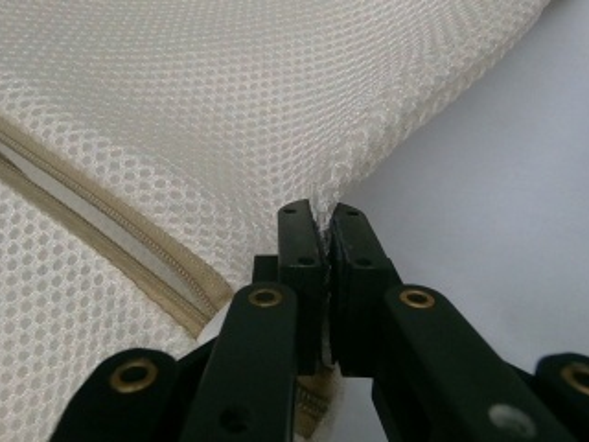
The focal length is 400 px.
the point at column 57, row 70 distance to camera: 16 cm
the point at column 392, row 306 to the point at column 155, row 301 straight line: 6 cm
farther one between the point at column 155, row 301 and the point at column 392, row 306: The point at column 155, row 301
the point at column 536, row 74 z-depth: 18 cm
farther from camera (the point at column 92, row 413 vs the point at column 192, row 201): The point at column 192, row 201
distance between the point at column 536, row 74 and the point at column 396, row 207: 9 cm
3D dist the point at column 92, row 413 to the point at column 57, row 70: 16 cm
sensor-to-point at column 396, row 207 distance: 15 cm
